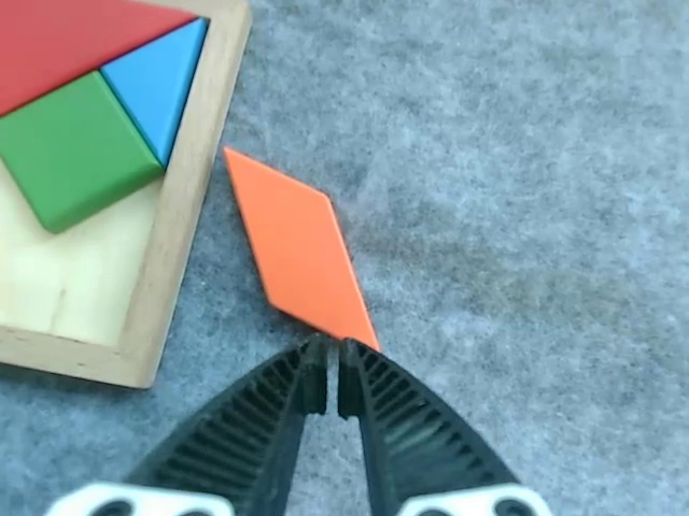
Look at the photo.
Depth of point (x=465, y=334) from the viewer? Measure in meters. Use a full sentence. Seen from the camera, point (x=465, y=334) lies at a depth of 0.146 m.
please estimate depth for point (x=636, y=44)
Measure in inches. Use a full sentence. Along the camera's viewing axis, point (x=636, y=44) is 6.8 in out.
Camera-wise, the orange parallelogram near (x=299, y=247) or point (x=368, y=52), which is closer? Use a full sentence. In the depth comparison of the orange parallelogram near (x=299, y=247) and point (x=368, y=52), the closer one is the orange parallelogram near (x=299, y=247).
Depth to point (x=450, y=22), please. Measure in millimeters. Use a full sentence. The range from the camera to point (x=450, y=22) is 167 mm.
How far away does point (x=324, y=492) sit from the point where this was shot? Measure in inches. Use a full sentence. Point (x=324, y=492) has a depth from the camera of 5.3 in.
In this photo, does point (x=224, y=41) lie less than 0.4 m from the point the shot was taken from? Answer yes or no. Yes.
